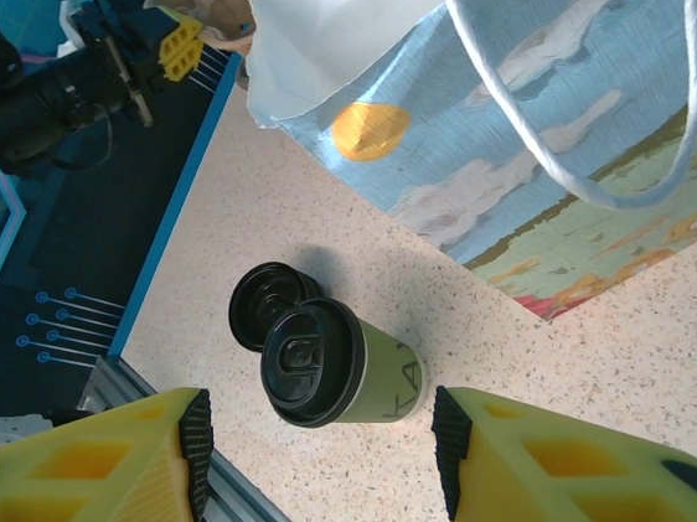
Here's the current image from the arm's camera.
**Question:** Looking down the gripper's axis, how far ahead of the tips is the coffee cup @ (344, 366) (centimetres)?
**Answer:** Roughly 17.1 cm.

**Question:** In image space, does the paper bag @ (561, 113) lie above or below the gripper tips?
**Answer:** Above.

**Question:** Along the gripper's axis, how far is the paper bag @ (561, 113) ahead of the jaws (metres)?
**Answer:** Roughly 0.126 m.

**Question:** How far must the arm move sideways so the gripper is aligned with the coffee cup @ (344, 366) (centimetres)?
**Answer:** Right 1.7 cm.

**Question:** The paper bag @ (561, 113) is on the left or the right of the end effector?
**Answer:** Right.

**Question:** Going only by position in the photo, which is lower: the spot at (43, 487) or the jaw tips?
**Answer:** The spot at (43, 487).

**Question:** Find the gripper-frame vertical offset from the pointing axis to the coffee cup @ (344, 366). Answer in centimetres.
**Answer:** Down 14.3 cm.

